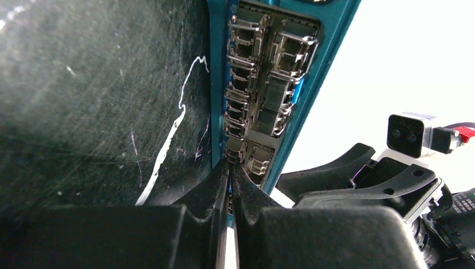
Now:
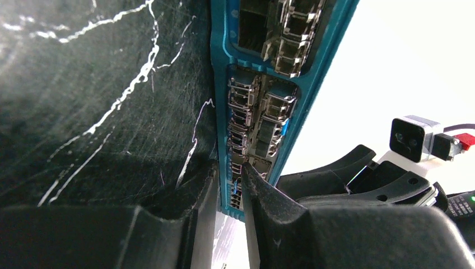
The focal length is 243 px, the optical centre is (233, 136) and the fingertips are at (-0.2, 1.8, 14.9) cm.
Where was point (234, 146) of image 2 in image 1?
[232, 122]
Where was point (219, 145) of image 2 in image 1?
[213, 129]
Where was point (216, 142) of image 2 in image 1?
[209, 124]
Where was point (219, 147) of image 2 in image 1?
[213, 131]
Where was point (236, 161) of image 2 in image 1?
[232, 148]
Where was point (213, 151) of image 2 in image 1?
[205, 134]
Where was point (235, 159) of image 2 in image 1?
[232, 145]
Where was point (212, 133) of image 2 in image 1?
[204, 108]
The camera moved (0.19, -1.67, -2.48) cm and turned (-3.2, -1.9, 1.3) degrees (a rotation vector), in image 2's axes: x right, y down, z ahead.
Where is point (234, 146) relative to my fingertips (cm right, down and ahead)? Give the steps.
In image 1: (232, 122)
Lens distortion: small
Corrected for the turn = (232, 122) rotated by (3.2, 1.9, -1.3) degrees = (240, 108)
Disparity in y = 108 - 146 = -38 px
Pixels from centre = 108 - 136 = -28 px
Depth = (focal length * move down - pixels from centre * move ahead) / disparity = (243 * (-1.67) - (-28) * (-2.48)) / (-38) = (-405.81 - 69.44) / (-38) = -475.25 / (-38) = 12.5 cm
Right of the camera = (x - centre x) * depth / focal length = (234 - 233) * 12.5 / 243 = 0.1 cm
Down from the camera = (y - centre y) * depth / focal length = (146 - 136) * 12.5 / 243 = 0.5 cm
Offset = (right, down, depth) - fingertips = (0.1, 0.5, 12.5) - (-0.2, 1.8, 14.9) = (0.3, -1.3, -2.4) cm
Is that point where the fingertips would close? no
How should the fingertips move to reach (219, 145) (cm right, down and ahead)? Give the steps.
In image 1: (213, 129)
Lens distortion: small
Corrected for the turn = (213, 129) rotated by (3.2, 1.9, -1.3) degrees = (221, 116)
Disparity in y = 116 - 145 = -29 px
Pixels from centre = 116 - 136 = -20 px
Depth = (focal length * move down - pixels from centre * move ahead) / disparity = (243 * (-1.67) - (-20) * (-2.48)) / (-29) = (-405.81 - 49.6) / (-29) = -455.41 / (-29) = 15.7 cm
Right of the camera = (x - centre x) * depth / focal length = (219 - 233) * 15.7 / 243 = -0.9 cm
Down from the camera = (y - centre y) * depth / focal length = (145 - 136) * 15.7 / 243 = 0.6 cm
Offset = (right, down, depth) - fingertips = (-0.9, 0.6, 15.7) - (-0.2, 1.8, 14.9) = (-0.7, -1.2, 0.8) cm
Is that point where the fingertips would close? maybe
